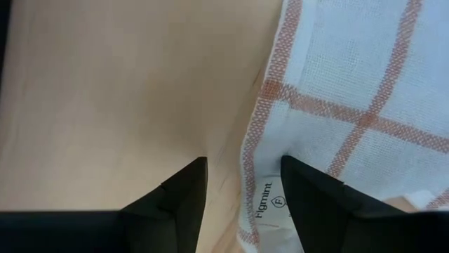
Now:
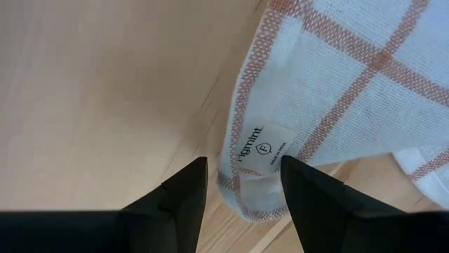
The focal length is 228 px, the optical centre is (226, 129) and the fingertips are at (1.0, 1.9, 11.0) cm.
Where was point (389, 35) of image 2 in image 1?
[369, 100]
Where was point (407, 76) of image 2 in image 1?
[397, 129]
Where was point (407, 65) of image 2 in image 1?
[394, 119]
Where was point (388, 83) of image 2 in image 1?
[380, 136]
